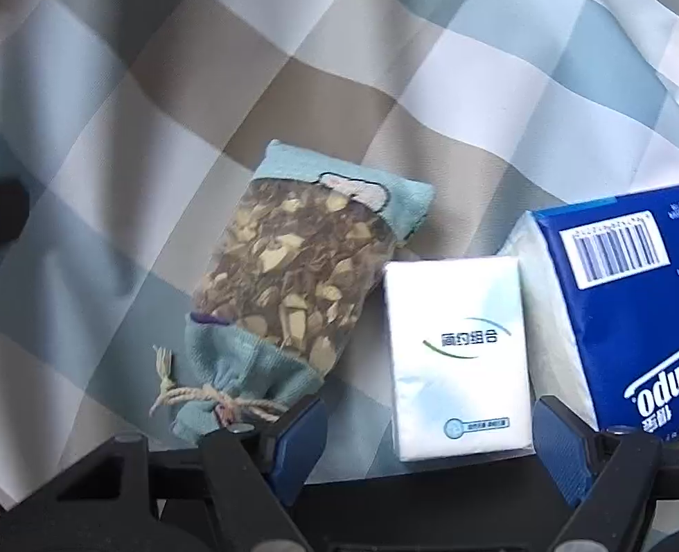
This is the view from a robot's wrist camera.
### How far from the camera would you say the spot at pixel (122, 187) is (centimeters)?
It's roughly 21.0 cm from the lens.

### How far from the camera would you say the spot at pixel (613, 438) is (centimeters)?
It's roughly 8.5 cm from the lens.

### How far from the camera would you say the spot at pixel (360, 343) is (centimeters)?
It's roughly 21.1 cm from the lens.

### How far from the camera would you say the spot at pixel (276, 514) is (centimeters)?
It's roughly 6.7 cm from the lens.

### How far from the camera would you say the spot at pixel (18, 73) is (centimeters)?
It's roughly 17.7 cm from the lens.

